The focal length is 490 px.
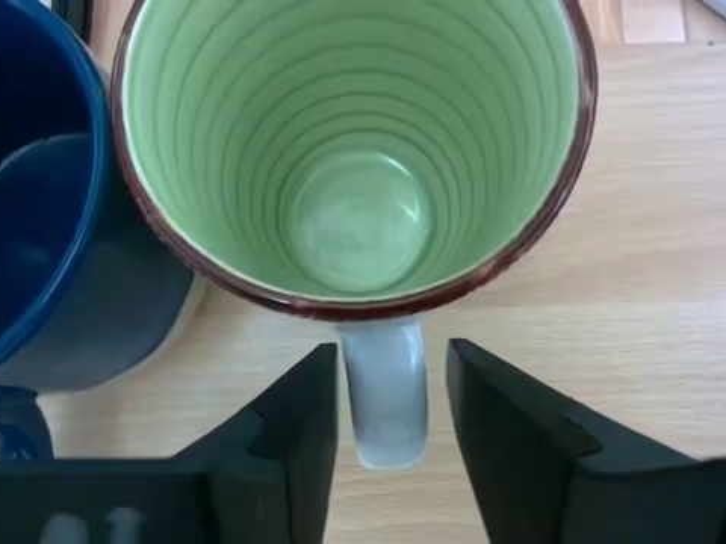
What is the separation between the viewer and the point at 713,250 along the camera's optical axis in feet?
0.621

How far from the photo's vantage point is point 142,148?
0.086 metres

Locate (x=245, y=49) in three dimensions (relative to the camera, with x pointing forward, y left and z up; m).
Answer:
(0.107, 0.026, 0.049)

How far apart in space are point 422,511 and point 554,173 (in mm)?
136

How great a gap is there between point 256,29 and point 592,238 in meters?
0.145

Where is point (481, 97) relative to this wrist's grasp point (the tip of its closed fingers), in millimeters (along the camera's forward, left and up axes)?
(5, -21, 61)

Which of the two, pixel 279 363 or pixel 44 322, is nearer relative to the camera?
pixel 44 322

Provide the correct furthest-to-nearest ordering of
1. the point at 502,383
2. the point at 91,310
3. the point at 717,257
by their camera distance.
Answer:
the point at 717,257
the point at 91,310
the point at 502,383

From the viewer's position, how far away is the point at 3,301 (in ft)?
0.541

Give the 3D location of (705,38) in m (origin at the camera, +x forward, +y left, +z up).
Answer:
(0.371, -0.253, 0.173)

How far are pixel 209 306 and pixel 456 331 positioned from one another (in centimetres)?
9.3

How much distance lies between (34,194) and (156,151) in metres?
0.118

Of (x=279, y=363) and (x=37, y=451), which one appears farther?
(x=279, y=363)

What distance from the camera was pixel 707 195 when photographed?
19.4 centimetres

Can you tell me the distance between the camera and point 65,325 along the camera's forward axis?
10.4 centimetres

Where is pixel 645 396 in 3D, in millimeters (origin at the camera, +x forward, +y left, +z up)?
(179, -102, -45)

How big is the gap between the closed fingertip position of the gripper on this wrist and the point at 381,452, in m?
0.021

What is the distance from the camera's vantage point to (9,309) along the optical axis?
0.164m

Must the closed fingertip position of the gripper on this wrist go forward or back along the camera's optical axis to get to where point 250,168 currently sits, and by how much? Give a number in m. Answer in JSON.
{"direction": "forward", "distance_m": 0.022}

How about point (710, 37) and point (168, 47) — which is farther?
point (710, 37)

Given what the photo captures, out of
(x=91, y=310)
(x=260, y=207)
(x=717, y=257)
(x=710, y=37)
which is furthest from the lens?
(x=710, y=37)

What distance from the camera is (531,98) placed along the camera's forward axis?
98 mm

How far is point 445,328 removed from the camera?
184mm

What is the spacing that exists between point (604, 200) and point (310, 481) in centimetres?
16.9

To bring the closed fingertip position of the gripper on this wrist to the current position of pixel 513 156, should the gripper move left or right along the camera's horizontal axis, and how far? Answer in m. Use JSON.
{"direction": "right", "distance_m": 0.026}

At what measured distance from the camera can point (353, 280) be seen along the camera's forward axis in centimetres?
16.2

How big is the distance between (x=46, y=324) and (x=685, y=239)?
21.0 centimetres
